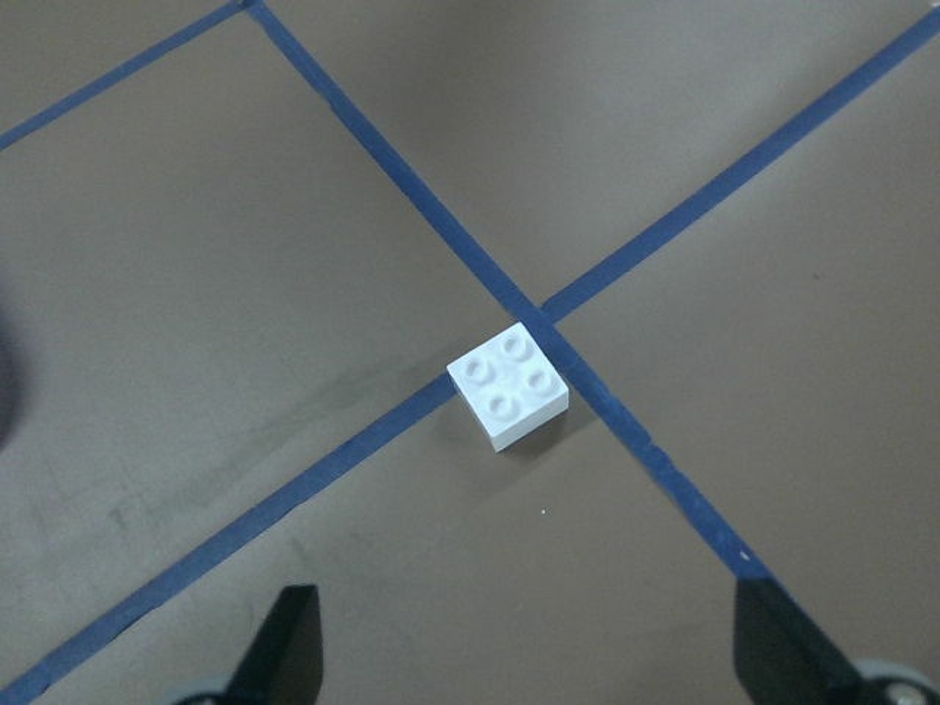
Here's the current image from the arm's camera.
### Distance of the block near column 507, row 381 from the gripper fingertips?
9.1 centimeters

